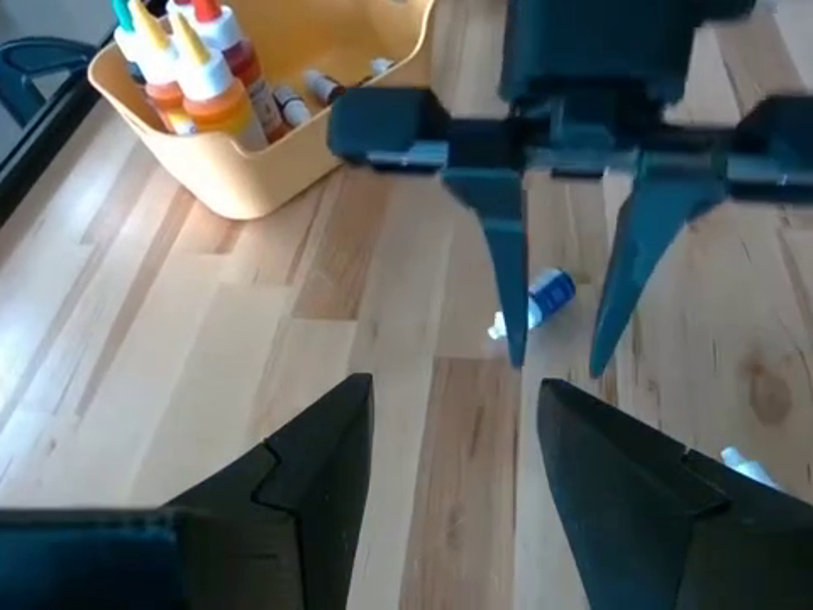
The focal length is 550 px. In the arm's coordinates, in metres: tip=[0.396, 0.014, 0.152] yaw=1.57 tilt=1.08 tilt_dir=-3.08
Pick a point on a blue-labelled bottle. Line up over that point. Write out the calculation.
Blue-labelled bottle: at (544, 297)
Spot straight below the gripper: (490, 594)
Error right in the picture: about 0.039 m
Error up in the picture: about 0.129 m
Picture right, in the arm's axes = (cos(yaw), sin(yaw)) = (cos(1.57), sin(1.57)) = (0.001, 1.000)
Picture up, in the arm's axes = (-sin(yaw), cos(yaw)) = (-1.000, 0.001)
Move = error right * picture right + error up * picture up = 0.039 * (0.001, 1.000) + 0.129 * (-1.000, 0.001) = (-0.129, 0.039) m
Target = tip + move = (0.396, 0.014) + (-0.129, 0.039) = (0.267, 0.053) m
Distance to move = sqrt((-0.129)^2 + 0.039^2) = 0.135 m
Lined up already (within 0.02 m)? 0.135 >= 0.02, so no
